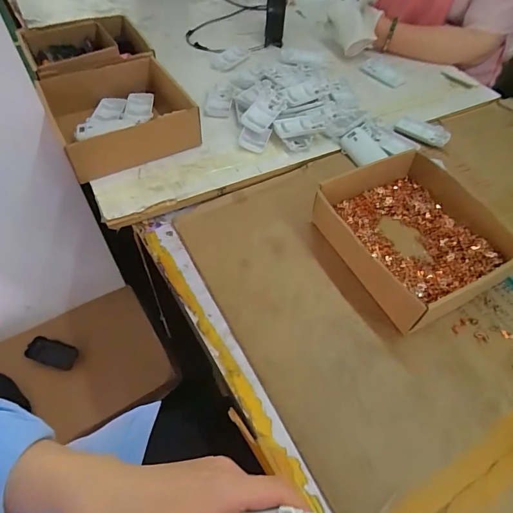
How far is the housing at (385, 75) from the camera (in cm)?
79.0
